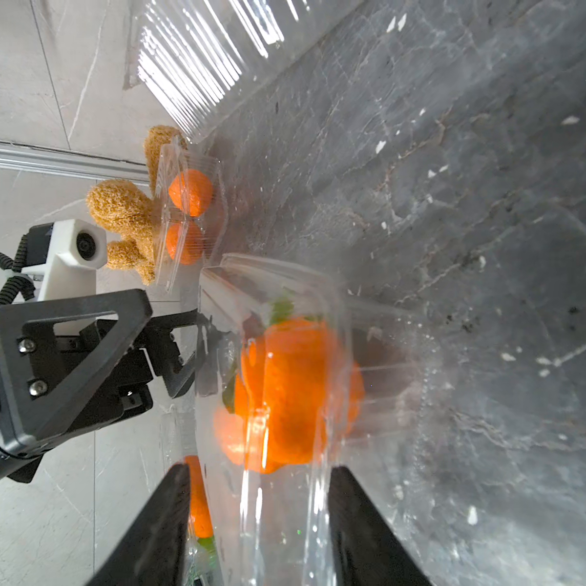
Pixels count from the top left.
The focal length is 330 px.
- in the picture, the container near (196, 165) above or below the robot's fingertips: above
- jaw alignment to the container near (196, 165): 8.6 cm to the left and 3.8 cm up
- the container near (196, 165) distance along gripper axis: 37.3 cm
